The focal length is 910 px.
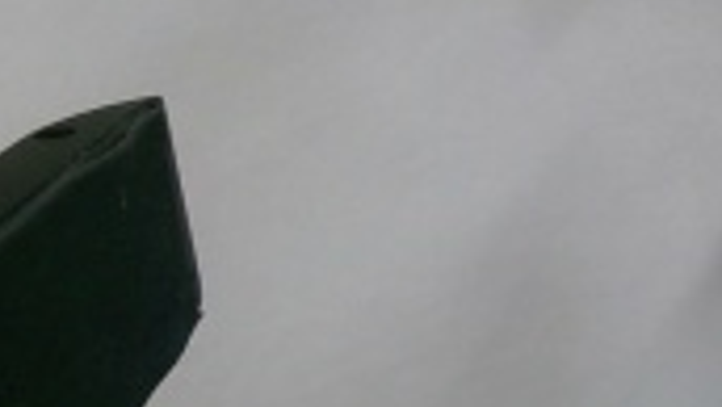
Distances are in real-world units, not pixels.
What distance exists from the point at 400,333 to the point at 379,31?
0.08 m

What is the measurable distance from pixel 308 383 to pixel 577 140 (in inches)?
3.14

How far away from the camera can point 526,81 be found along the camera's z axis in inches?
8.25

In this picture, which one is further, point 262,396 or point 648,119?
point 648,119

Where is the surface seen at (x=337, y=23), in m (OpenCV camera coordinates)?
(-0.004, -0.042, 0.219)

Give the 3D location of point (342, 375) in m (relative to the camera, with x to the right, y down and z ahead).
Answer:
(-0.003, 0.033, 0.175)

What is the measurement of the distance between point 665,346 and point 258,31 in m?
0.12

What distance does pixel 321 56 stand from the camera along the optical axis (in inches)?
8.42

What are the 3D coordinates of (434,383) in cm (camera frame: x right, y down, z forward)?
(1.4, 3.4, 17.4)

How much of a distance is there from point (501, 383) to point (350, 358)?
0.03 metres

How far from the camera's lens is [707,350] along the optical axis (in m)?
0.17

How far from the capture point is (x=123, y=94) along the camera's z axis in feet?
0.69

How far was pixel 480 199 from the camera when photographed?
0.20 m

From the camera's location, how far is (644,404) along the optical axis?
0.17 m

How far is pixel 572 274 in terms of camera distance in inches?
7.27

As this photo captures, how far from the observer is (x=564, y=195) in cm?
19.4

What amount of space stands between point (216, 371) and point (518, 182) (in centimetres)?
7.3

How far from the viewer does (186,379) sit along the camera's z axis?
17.6 cm

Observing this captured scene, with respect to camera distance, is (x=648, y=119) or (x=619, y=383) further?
(x=648, y=119)

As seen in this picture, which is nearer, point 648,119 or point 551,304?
point 551,304
